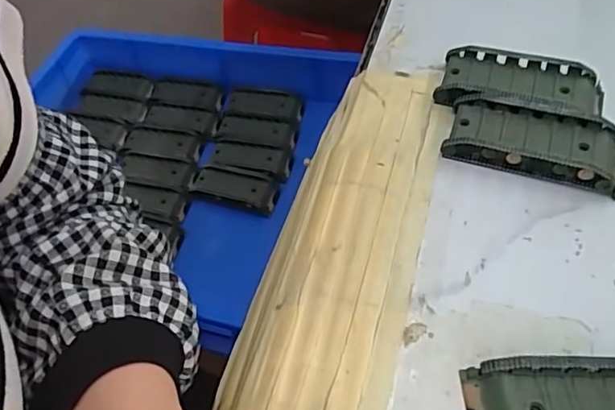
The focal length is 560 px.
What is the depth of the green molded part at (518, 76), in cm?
34.9
